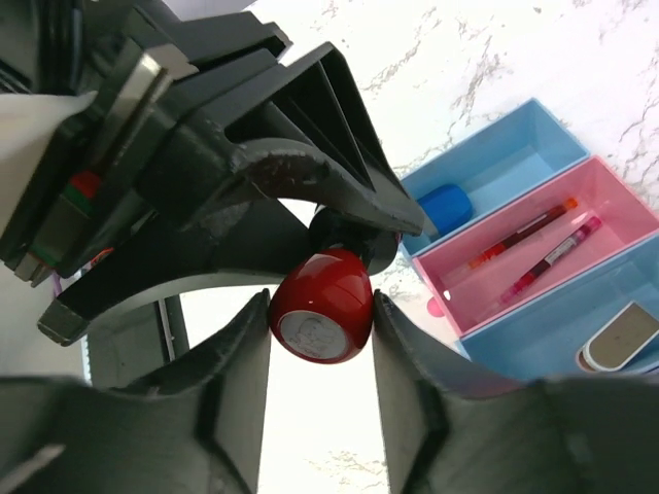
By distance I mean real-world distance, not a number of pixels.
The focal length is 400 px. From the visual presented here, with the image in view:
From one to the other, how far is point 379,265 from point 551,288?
188 millimetres

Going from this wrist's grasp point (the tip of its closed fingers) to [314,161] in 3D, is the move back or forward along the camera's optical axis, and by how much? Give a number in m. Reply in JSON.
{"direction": "back", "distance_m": 0.049}

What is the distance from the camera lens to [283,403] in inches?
16.70

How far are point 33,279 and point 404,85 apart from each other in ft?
1.507

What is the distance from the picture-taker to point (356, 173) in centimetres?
14.3

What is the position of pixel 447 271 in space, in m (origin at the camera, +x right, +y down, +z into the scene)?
(0.116, 0.023, 0.391)

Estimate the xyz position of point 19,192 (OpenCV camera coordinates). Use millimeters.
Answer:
(-64, -11, 82)

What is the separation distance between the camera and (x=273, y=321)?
13.2cm

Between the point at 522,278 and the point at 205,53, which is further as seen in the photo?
the point at 522,278

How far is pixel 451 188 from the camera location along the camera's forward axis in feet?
1.313

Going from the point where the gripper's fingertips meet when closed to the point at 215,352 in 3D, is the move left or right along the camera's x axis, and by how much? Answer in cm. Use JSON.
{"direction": "left", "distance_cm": 2.3}

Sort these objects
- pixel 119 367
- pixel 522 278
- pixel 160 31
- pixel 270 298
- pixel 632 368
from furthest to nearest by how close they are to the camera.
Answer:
pixel 119 367 → pixel 522 278 → pixel 632 368 → pixel 270 298 → pixel 160 31

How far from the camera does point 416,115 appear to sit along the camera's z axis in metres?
0.465

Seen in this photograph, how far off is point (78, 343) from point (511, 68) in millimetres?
648

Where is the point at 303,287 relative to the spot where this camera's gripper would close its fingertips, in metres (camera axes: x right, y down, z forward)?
(-0.006, -0.008, -0.020)

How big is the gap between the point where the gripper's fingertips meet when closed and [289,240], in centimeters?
4.0

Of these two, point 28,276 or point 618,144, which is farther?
point 618,144

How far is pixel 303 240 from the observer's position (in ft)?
0.602

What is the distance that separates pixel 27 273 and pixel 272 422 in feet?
1.190

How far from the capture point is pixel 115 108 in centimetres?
7.5

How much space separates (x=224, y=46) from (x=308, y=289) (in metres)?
0.073

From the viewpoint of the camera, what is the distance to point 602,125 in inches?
15.25

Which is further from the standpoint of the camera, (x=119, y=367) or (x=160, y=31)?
(x=119, y=367)

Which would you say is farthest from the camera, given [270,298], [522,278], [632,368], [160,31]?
[522,278]

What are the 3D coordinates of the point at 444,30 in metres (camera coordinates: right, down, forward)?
(0.141, -0.264, 0.485)

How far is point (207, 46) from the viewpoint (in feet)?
0.319

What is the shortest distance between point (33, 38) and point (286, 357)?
0.387 meters
